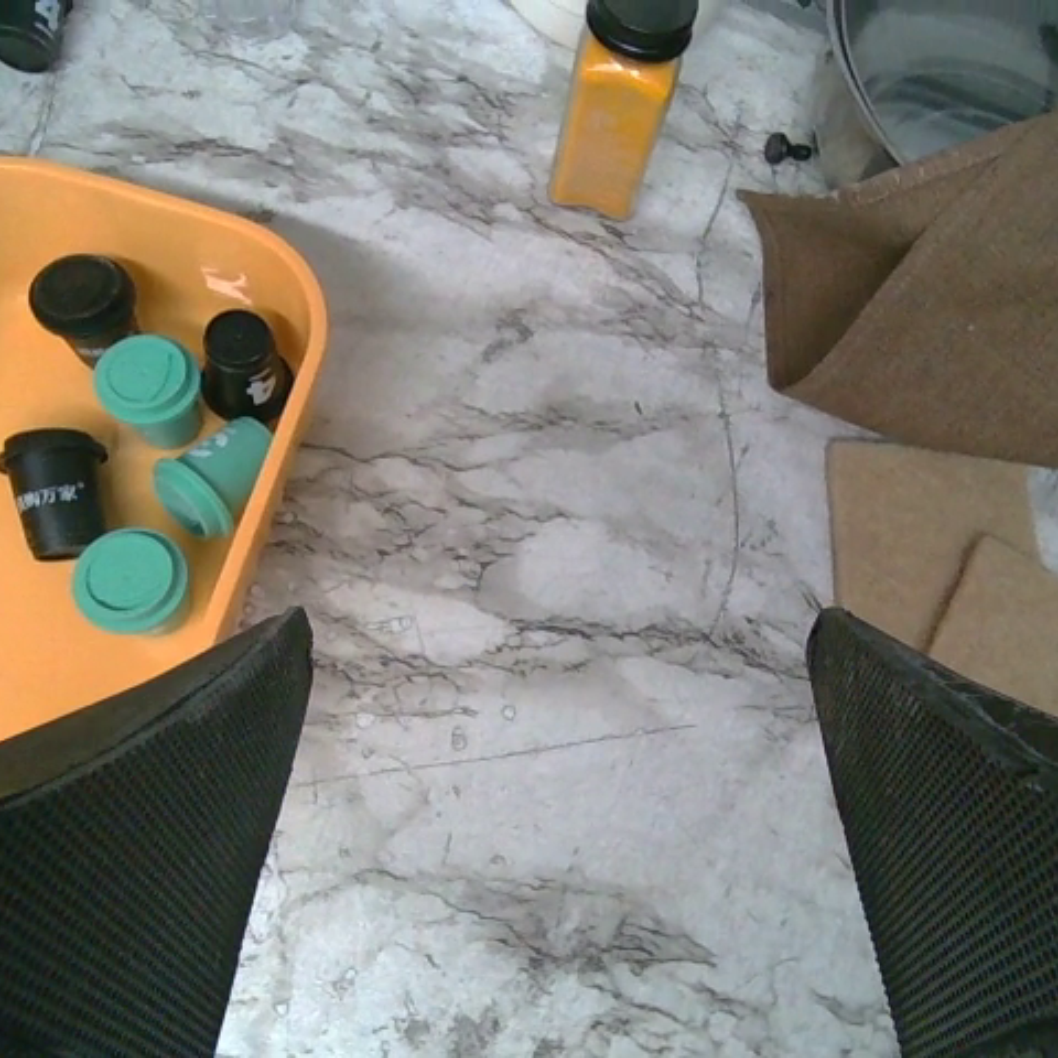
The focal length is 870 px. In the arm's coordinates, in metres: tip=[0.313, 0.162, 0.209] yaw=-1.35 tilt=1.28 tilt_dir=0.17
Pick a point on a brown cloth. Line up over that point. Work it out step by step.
Brown cloth: pixel (1045, 296)
Where the gripper would land: (478, 779)
Error right in the picture ≈ 0.219 m
Error up in the picture ≈ 0.184 m
Picture right, in the arm's axes = (cos(yaw), sin(yaw)) = (cos(-1.35), sin(-1.35)) = (0.219, -0.976)
Picture up, in the arm's axes = (-sin(yaw), cos(yaw)) = (0.976, 0.219)
Move = error right * picture right + error up * picture up = 0.219 * (0.219, -0.976) + 0.184 * (0.976, 0.219) = (0.228, -0.173) m
Goal = tip + move = (0.313, 0.162) + (0.228, -0.173) = (0.541, -0.011) m
Length of the move = sqrt(0.228^2 + (-0.173)^2) = 0.286 m
Lined up before the move (within 0.02 m)? 0.286 >= 0.02, so no
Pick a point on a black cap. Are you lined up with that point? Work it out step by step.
Black cap: pixel (649, 31)
Where the gripper would land: (478, 779)
Error right in the picture ≈ 0.048 m
Error up in the picture ≈ 0.262 m
Picture right, in the arm's axes = (cos(yaw), sin(yaw)) = (cos(-1.35), sin(-1.35)) = (0.219, -0.976)
Picture up, in the arm's axes = (-sin(yaw), cos(yaw)) = (0.976, 0.219)
Move = error right * picture right + error up * picture up = 0.048 * (0.219, -0.976) + 0.262 * (0.976, 0.219) = (0.266, 0.011) m
Goal = tip + move = (0.313, 0.162) + (0.266, 0.011) = (0.579, 0.173) m
Length of the move = sqrt(0.266^2 + 0.011^2) = 0.266 m
Lined up (within 0.02 m)? 0.266 >= 0.02, so no
